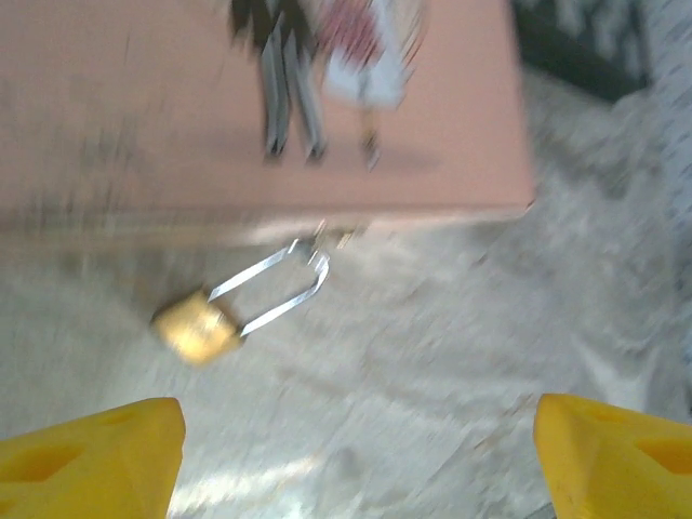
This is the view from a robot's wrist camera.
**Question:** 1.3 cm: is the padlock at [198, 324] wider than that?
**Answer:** yes

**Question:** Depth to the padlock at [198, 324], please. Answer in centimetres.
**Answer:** 17.2 cm

